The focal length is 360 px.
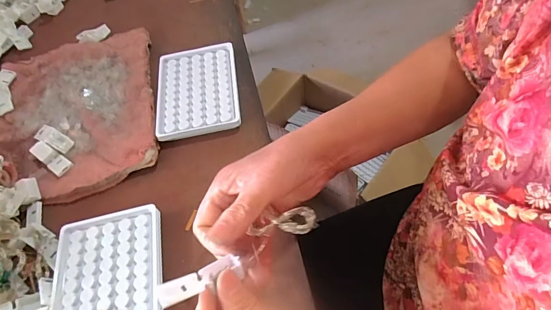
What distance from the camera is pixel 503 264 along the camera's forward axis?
8.45 inches

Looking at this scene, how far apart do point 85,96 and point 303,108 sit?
0.889 metres

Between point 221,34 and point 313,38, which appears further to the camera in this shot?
point 313,38

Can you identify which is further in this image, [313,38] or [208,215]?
[313,38]

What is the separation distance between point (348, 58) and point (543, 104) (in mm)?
1227

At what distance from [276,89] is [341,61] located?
0.333 meters

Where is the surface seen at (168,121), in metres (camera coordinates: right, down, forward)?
(-0.121, -0.037, 0.410)

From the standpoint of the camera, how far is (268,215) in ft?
0.880

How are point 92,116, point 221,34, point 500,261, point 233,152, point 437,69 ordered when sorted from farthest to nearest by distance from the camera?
point 221,34
point 92,116
point 233,152
point 437,69
point 500,261

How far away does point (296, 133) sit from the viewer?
280 millimetres

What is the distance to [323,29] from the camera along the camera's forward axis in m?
1.590

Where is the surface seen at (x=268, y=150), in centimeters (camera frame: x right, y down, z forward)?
(-0.5, -0.3, 27.1)

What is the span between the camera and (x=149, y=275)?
0.317 metres

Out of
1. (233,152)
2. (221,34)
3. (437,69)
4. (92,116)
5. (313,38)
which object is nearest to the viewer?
(437,69)

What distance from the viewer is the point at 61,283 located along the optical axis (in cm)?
32.2

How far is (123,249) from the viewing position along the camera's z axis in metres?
0.331

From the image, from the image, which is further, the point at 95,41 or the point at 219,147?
the point at 95,41

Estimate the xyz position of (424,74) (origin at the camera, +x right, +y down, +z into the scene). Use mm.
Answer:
(135, -73, 329)

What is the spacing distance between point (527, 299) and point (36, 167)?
1.505 feet

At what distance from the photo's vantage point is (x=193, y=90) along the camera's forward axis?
434 mm

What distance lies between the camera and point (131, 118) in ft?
1.371

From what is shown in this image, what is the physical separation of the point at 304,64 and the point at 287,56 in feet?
0.270

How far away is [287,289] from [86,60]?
0.405 metres
